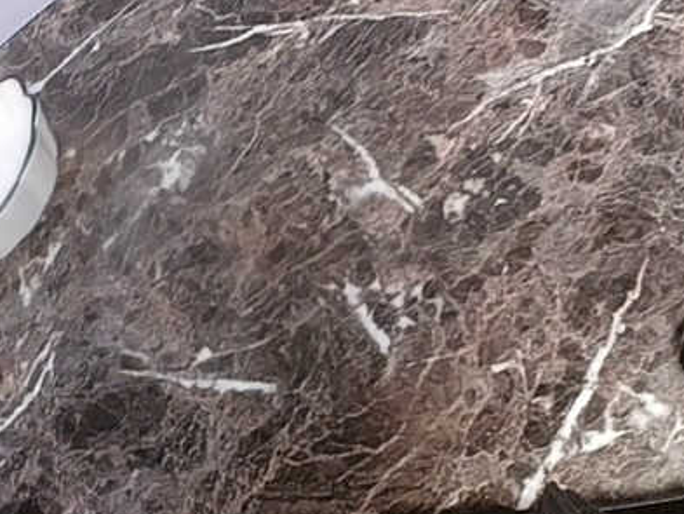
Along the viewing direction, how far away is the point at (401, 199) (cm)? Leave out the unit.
29.8
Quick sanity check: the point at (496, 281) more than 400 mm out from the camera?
nope
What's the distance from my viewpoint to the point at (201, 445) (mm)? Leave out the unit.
269
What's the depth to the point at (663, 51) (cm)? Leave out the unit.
30.0
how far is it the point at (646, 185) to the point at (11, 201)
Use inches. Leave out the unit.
13.4
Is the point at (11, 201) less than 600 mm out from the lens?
yep
